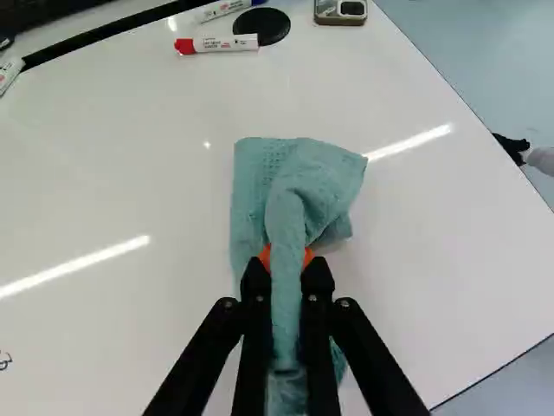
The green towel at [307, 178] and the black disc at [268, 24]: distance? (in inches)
12.3in.

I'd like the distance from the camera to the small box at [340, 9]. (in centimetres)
30.5cm.

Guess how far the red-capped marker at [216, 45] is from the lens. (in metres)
0.292m.

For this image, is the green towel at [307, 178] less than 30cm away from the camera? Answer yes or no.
Yes.

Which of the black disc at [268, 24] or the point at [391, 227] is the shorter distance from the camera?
The point at [391, 227].

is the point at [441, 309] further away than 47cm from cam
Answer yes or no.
No.

